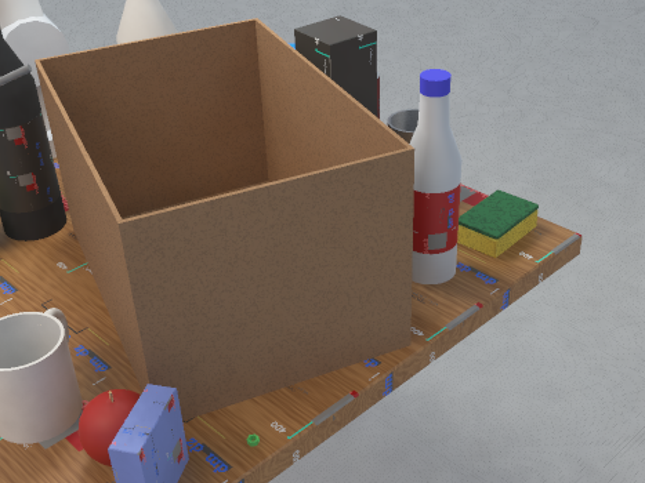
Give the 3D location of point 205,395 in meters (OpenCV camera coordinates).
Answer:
(-0.107, 0.140, 0.819)

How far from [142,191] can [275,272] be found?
0.391 meters

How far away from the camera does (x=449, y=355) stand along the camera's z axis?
1952mm

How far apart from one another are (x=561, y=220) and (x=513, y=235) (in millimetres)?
1420

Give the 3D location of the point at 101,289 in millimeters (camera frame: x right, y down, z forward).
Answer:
(-238, 51, 972)

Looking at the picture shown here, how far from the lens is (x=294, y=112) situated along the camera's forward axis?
1025mm

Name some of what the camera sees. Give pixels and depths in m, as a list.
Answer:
- bottle (10,127): 1.012 m
- mug (32,388): 0.776 m
- sponge (496,222): 1.027 m

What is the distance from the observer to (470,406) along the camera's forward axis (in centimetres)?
181.8

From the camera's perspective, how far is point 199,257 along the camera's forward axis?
74.3 centimetres

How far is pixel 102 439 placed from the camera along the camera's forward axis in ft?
2.442

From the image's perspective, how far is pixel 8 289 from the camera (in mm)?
1010

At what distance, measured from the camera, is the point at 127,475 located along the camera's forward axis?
2.279ft

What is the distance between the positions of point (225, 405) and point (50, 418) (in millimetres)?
156

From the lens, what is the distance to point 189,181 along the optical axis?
113.9cm

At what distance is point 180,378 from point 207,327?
56 millimetres
